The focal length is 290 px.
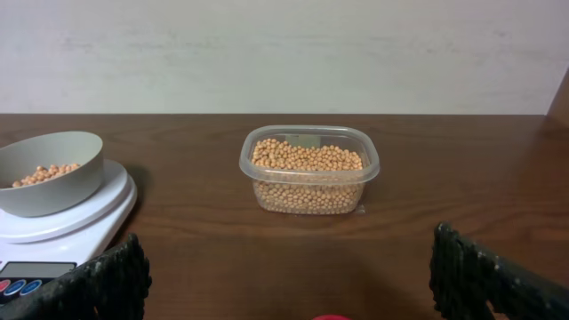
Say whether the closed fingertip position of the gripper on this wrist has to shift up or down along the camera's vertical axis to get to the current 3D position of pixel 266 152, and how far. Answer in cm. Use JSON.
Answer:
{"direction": "up", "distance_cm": 4.3}

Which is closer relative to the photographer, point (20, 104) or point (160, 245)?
point (160, 245)

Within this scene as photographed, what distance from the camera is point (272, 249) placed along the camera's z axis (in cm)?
31.1

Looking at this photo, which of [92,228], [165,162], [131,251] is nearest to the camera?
[131,251]

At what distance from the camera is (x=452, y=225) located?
337mm

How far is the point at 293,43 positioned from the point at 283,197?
1.128 feet

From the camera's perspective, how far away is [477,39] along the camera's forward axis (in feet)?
1.794

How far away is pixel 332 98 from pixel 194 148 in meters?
0.301

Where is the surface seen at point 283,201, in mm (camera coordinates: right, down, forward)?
(2, 50, 340)

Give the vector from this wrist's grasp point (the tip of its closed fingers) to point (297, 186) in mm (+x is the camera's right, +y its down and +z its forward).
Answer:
(17, -4, 224)

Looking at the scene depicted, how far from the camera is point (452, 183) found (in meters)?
0.408

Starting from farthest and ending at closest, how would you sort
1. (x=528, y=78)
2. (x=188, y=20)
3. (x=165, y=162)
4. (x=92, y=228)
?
(x=528, y=78), (x=188, y=20), (x=165, y=162), (x=92, y=228)

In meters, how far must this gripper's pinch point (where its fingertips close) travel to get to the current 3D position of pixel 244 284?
0.203

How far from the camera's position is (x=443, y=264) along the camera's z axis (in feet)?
0.272

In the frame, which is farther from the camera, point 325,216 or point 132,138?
point 132,138

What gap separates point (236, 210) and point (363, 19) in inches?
16.45

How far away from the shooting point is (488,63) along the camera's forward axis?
56.9 cm

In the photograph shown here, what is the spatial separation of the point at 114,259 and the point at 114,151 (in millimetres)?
474

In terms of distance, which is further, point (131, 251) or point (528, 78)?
point (528, 78)

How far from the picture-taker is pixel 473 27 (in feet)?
1.758

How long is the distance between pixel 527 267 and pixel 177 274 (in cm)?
35.2

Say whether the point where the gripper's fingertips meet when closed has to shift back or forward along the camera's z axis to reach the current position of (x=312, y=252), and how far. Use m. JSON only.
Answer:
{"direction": "forward", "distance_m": 0.212}

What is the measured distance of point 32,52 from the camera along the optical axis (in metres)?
0.561

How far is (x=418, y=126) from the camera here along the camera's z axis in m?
0.569

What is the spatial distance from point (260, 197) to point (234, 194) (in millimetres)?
58

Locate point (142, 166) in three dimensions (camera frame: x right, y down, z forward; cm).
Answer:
(-21.9, 1.3, 45.2)

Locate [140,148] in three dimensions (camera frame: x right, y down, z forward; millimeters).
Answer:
(-248, -18, 502)
